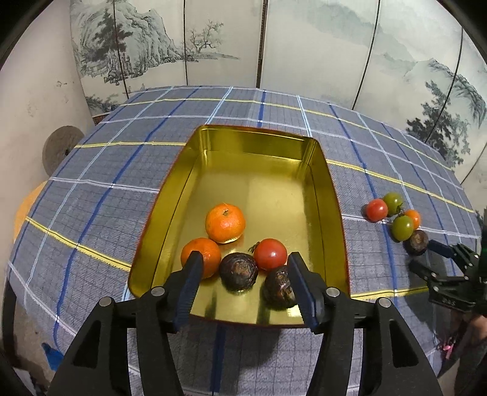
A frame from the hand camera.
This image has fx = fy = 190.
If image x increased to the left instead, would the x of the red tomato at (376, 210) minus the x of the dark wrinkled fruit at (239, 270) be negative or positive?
negative
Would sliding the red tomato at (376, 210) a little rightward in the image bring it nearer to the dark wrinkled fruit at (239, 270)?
no
